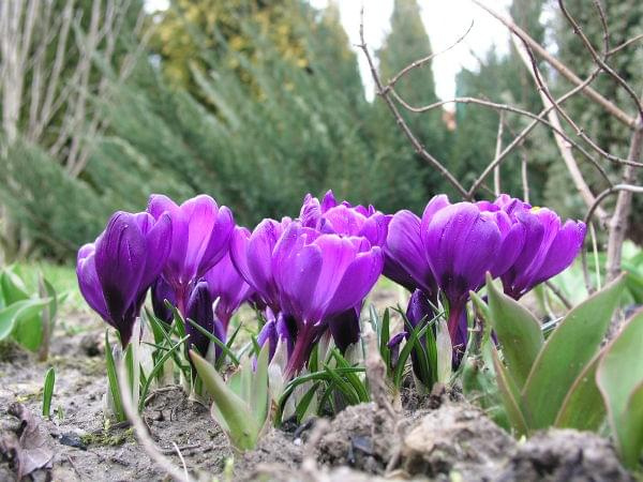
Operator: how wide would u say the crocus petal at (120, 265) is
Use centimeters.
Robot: I'd say 1.9 centimeters.
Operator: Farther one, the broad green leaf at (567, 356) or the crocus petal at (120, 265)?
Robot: The crocus petal lies farther out.
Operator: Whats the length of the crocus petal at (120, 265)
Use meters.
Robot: Estimated 0.046 meters.
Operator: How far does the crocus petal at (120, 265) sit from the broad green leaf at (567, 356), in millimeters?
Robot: I get 180 millimeters.
